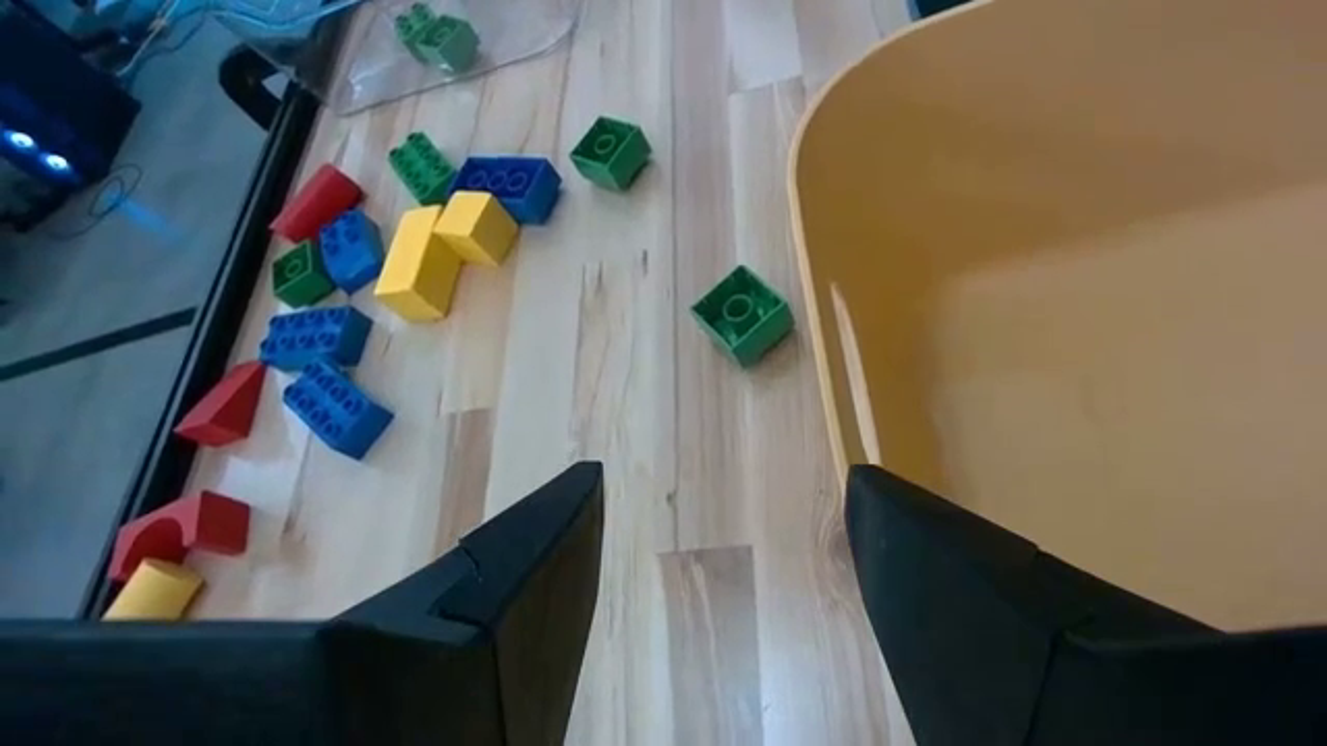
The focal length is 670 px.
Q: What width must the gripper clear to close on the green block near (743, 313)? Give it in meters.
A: Best guess: 0.03 m.
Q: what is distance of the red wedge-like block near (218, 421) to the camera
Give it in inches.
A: The red wedge-like block near (218, 421) sits about 16 in away.
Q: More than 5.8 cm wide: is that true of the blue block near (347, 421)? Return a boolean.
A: False
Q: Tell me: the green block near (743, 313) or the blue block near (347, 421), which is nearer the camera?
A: The green block is closer to the camera.
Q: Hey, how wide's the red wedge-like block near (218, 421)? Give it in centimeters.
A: Roughly 3 cm.
